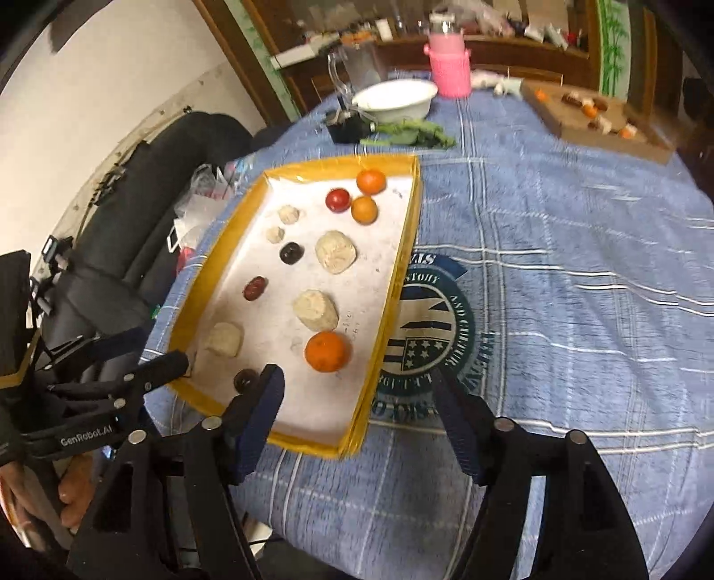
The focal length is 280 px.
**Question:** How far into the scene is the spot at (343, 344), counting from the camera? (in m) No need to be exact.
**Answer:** 0.22

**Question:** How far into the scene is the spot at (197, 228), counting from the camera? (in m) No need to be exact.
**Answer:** 0.68

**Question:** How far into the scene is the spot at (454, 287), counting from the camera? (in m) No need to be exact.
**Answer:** 0.23

